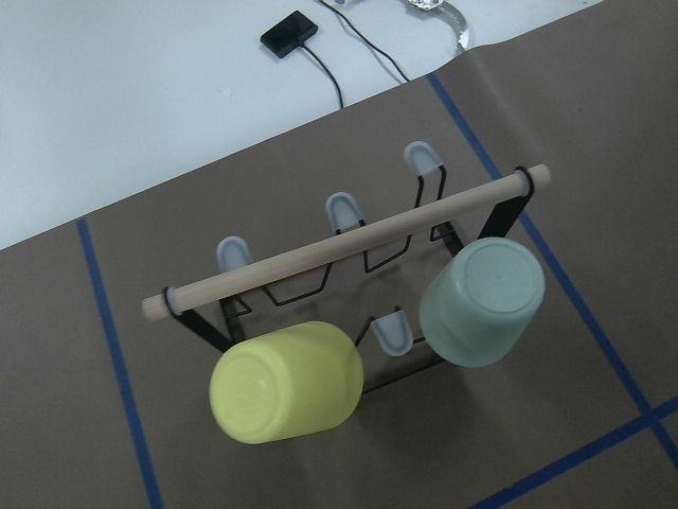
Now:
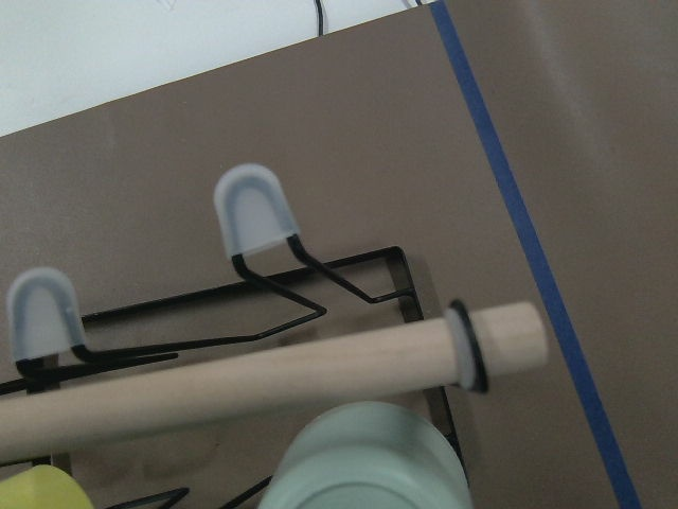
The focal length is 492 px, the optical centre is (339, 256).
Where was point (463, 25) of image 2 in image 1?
[448, 84]
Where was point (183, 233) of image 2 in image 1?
[301, 224]
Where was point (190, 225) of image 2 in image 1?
[304, 218]
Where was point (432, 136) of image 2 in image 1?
[443, 148]
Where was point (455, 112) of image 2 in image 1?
[454, 133]
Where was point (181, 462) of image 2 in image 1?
hidden
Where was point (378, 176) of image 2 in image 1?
[416, 174]
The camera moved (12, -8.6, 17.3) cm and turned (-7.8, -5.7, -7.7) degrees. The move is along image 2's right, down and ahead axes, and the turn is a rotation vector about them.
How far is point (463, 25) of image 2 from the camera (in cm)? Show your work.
Same point in image 1: (448, 84)
Lens distortion: small
Without the rotation = (448, 84) rotated by (7.8, 5.7, 7.7) degrees = (538, 19)
Disparity in x = 538 - 463 = 75 px
Pixels from centre = 538 - 339 = 199 px
Depth = (focal length × move right - pixels from centre × move ahead) / disparity = (492 × 12 - 199 × 17.3) / 75 = (5904 - 3442.7) / 75 = 2461.3 / 75 = 32.8 cm
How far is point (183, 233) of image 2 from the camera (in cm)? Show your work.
Same point in image 1: (301, 224)
Lens distortion: small
Without the rotation = (301, 224) rotated by (7.8, 5.7, 7.7) degrees = (359, 154)
Disparity in x = 359 - 183 = 176 px
Pixels from centre = 359 - 339 = 20 px
Depth = (focal length × move right - pixels from centre × move ahead) / disparity = (492 × 12 - 20 × 17.3) / 176 = (5904 - 346) / 176 = 5558 / 176 = 31.6 cm
